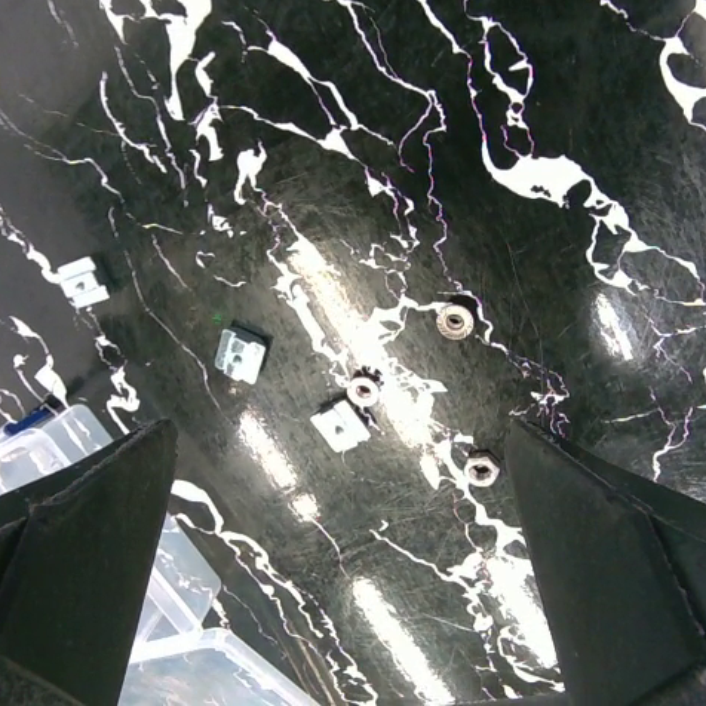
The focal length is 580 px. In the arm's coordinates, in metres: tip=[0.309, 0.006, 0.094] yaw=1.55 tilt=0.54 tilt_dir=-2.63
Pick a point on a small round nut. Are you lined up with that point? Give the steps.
Small round nut: at (482, 467)
Where the gripper would land: (405, 321)
Error right in the picture ≈ 0.033 m
Error up in the picture ≈ -0.062 m
Picture right, in the arm's axes = (cos(yaw), sin(yaw)) = (cos(1.55), sin(1.55)) = (0.021, 1.000)
Picture up, in the arm's axes = (-sin(yaw), cos(yaw)) = (-1.000, 0.021)
Move = error right * picture right + error up * picture up = 0.033 * (0.021, 1.000) + (-0.062) * (-1.000, 0.021) = (0.063, 0.032) m
New position = tip + move = (0.309, 0.006) + (0.063, 0.032) = (0.372, 0.038) m
Length of the move = sqrt(0.063^2 + 0.032^2) = 0.071 m
Lined up (within 0.02 m)? 0.071 >= 0.02, so no
